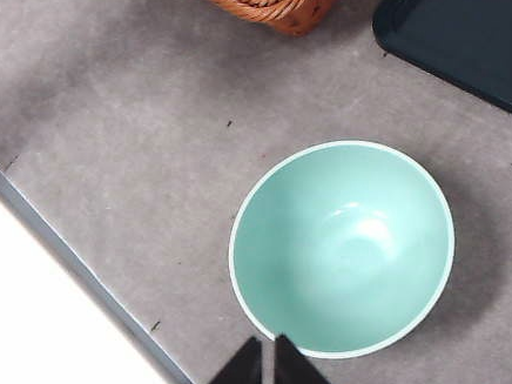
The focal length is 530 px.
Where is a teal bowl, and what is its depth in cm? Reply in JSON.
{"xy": [343, 234], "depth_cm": 32.6}
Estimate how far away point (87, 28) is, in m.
0.493
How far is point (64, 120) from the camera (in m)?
0.463
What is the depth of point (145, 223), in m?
0.393
